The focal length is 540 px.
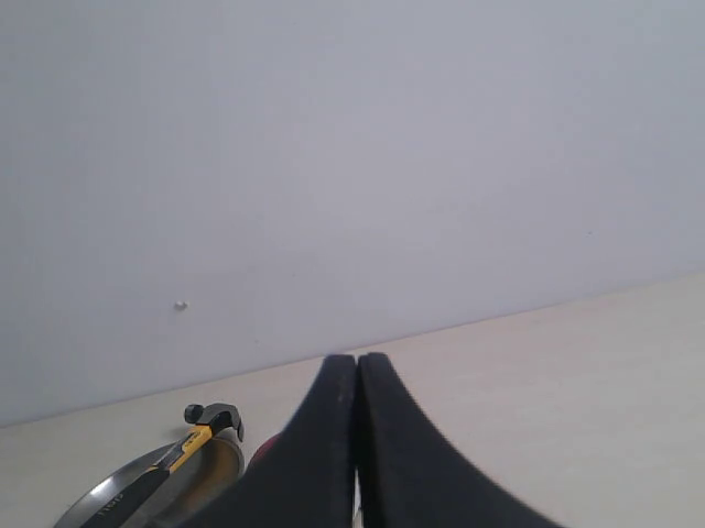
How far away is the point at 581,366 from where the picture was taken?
52.9cm

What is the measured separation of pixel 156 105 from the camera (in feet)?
2.153

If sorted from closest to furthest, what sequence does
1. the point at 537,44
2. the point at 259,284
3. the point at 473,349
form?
1. the point at 537,44
2. the point at 473,349
3. the point at 259,284

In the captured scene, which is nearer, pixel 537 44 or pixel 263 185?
pixel 537 44

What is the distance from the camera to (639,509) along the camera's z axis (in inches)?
14.24

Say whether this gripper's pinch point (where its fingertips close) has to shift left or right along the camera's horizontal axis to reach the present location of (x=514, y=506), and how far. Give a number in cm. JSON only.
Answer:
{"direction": "right", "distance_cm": 1.8}

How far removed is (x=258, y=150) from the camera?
2.148 ft

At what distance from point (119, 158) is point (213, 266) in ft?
0.588

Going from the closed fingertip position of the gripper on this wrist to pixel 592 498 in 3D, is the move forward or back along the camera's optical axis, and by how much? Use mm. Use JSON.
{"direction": "forward", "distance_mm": 262}

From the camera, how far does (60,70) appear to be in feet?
2.174

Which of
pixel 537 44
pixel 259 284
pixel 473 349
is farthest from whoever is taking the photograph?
pixel 259 284

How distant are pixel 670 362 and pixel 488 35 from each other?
35.9 centimetres

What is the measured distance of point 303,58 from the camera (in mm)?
605

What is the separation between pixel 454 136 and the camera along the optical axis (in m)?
0.607

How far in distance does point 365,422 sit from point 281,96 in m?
0.573

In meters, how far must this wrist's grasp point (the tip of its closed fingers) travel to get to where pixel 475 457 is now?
0.383

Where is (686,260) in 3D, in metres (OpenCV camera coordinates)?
(0.376, 0.017, 0.613)

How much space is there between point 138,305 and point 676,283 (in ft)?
2.252

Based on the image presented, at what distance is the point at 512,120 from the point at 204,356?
20.72 inches

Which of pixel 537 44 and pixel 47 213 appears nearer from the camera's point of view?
pixel 537 44

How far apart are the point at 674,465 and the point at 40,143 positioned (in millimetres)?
760

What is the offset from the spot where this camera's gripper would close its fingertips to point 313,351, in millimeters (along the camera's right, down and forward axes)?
(-53, 115, 631)

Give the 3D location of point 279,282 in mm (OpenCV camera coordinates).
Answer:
(-94, 50, 719)

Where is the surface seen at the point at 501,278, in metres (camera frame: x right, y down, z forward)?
(0.184, 0.042, 0.661)

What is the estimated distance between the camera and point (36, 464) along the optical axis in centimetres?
73.5

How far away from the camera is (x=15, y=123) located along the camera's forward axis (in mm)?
701

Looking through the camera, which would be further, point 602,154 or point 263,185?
point 263,185
